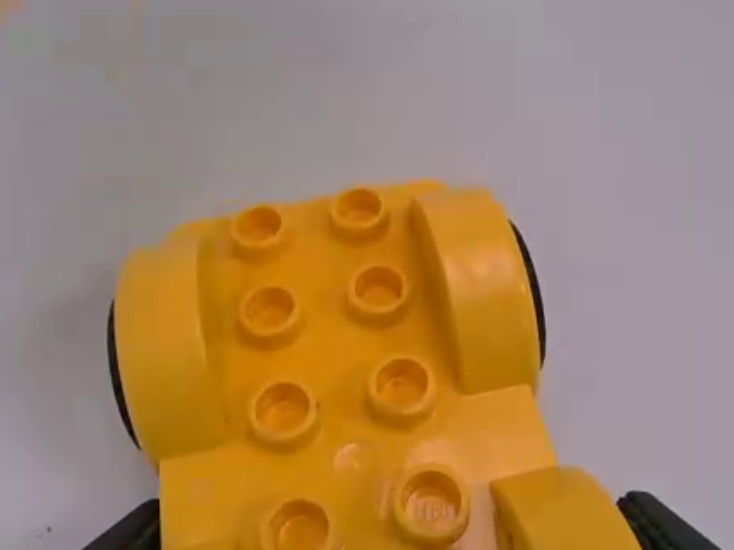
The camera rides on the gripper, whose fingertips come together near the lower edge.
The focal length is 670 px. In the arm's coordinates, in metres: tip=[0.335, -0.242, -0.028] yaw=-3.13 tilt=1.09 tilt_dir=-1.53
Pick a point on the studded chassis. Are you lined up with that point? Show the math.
Studded chassis: at (335, 415)
Spot straight below the gripper: (397, 535)
Error right in the image ≈ -0.008 m
Error up in the image ≈ 0.010 m
Image right, in the arm's axes = (cos(yaw), sin(yaw)) = (cos(-3.13), sin(-3.13)) = (-1.000, -0.012)
Image up, in the arm's axes = (-sin(yaw), cos(yaw)) = (0.012, -1.000)
Move = error right × image right + error up × image up = -0.008 × (-1.000, -0.012) + 0.010 × (0.012, -1.000) = (0.008, -0.010) m
New position = tip + move = (0.335, -0.242) + (0.008, -0.010) = (0.343, -0.252) m
Length of the move = √(0.008² + (-0.010)²) = 0.013 m
Lined up (within 0.02 m)? 0.013 < 0.02, so yes
